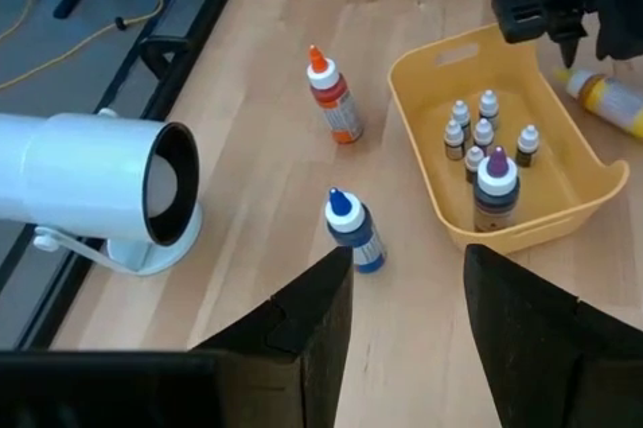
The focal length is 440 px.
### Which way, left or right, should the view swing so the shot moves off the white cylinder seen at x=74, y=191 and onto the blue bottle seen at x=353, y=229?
right

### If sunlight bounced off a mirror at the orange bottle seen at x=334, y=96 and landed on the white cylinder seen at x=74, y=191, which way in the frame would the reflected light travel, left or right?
left

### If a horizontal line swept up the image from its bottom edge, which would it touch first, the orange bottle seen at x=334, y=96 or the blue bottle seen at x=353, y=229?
the blue bottle

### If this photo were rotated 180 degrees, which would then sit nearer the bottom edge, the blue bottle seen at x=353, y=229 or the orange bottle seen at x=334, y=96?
the orange bottle

